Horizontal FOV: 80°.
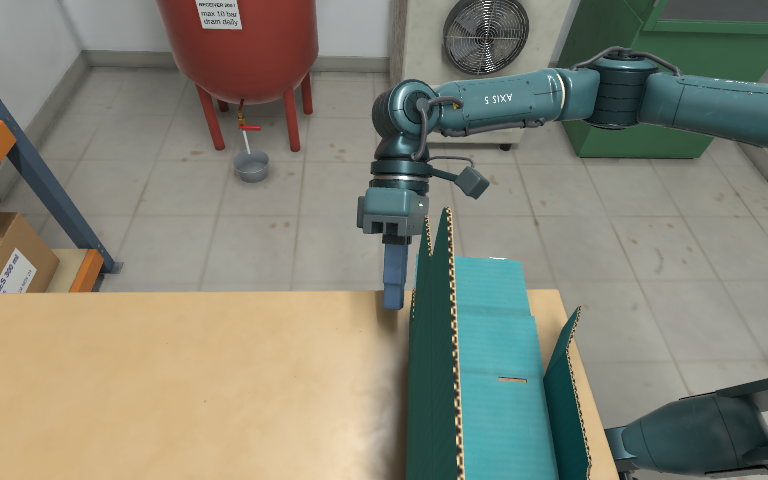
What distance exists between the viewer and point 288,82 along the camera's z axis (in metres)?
1.656

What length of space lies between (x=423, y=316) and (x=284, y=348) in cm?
23.5

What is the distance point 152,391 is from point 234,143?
5.309 ft

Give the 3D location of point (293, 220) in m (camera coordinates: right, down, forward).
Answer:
(-0.337, -0.073, 1.702)

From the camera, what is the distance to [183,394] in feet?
1.618

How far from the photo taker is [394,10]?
198.1 cm

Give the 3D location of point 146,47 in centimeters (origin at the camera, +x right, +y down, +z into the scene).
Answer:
(-114.2, -92.6, 220.1)

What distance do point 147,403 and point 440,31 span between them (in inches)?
57.42

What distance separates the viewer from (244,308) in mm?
562

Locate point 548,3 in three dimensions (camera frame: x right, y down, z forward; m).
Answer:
(0.539, -0.774, 1.498)

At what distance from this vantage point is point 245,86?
1584 millimetres

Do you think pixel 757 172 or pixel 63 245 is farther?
pixel 757 172

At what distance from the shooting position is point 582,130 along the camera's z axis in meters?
1.936

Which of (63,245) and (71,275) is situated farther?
(63,245)

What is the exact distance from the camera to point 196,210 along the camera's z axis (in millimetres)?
1710

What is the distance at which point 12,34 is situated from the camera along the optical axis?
5.752 feet

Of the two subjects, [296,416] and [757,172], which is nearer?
[296,416]

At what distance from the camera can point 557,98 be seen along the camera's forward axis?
0.551 metres

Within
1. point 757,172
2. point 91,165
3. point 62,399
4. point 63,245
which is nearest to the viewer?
point 62,399

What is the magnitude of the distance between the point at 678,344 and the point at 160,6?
1.968 m

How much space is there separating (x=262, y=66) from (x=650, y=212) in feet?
5.142

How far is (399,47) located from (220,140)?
0.814 metres

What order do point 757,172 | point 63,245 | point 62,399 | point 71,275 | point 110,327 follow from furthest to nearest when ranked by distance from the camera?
point 757,172
point 63,245
point 71,275
point 110,327
point 62,399
